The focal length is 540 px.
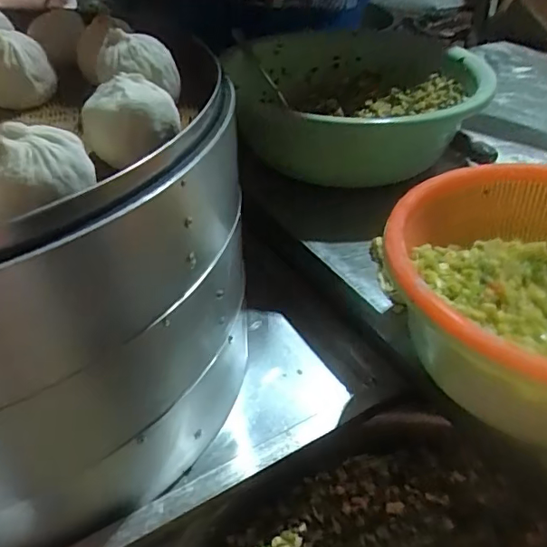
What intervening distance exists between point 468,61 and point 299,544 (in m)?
0.63

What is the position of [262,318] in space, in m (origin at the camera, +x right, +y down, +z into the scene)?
(-0.013, 0.053, 0.632)

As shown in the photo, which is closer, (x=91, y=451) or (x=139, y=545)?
(x=91, y=451)

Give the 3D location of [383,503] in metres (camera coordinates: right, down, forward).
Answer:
(0.106, 0.222, 0.518)

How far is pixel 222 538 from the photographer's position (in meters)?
0.48

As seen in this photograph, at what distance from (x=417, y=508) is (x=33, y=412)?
0.36m

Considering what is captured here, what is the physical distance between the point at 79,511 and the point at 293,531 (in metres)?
0.20

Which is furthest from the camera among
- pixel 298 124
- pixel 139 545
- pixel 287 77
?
pixel 287 77

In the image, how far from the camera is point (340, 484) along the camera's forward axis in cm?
53.6

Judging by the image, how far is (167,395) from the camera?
409mm

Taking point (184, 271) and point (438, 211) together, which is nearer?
point (184, 271)

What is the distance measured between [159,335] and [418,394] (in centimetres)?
26.5

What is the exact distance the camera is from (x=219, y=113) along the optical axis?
399mm

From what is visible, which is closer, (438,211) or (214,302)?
(214,302)

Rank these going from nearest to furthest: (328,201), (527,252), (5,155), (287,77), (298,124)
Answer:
(5,155)
(527,252)
(298,124)
(328,201)
(287,77)

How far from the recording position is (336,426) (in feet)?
1.59

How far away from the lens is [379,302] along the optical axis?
0.52m

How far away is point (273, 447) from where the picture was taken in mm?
471

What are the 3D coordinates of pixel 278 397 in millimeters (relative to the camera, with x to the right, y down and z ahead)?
(5, 124, 542)

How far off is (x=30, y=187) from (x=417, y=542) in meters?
0.43

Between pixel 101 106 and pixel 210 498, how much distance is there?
314 millimetres

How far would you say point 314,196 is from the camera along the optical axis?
2.204 ft

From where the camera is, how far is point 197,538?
45.5cm
